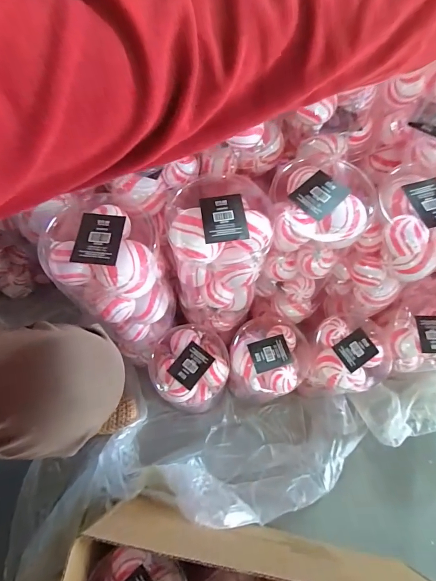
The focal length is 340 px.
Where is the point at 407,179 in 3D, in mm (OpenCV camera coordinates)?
(244, -143, 431)

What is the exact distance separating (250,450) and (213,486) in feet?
0.35

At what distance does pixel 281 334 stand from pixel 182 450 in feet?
1.05

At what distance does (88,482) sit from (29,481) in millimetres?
123

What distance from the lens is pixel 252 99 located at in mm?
183

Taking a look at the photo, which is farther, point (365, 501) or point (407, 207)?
point (365, 501)

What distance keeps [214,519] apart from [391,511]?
1.217 ft

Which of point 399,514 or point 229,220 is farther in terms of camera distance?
point 399,514

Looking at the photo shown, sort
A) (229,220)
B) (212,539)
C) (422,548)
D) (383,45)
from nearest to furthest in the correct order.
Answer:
(383,45)
(229,220)
(212,539)
(422,548)

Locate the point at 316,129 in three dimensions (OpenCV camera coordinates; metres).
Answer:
(0.126, -0.205, 0.427)

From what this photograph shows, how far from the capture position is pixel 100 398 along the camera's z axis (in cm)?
32.6

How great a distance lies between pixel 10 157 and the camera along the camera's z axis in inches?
5.34

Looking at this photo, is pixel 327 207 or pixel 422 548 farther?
pixel 422 548

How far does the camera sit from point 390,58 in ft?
0.62

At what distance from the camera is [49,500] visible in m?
0.62

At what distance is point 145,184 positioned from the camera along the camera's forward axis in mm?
413

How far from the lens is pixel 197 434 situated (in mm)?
677

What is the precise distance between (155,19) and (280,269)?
37.8 centimetres

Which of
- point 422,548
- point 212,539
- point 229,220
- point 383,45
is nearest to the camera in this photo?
point 383,45

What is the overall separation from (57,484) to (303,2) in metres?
0.78

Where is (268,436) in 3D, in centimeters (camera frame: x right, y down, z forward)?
(10.1, 29.3, 67.2)

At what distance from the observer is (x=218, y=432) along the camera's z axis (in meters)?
0.67

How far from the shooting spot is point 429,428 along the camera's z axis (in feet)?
2.33
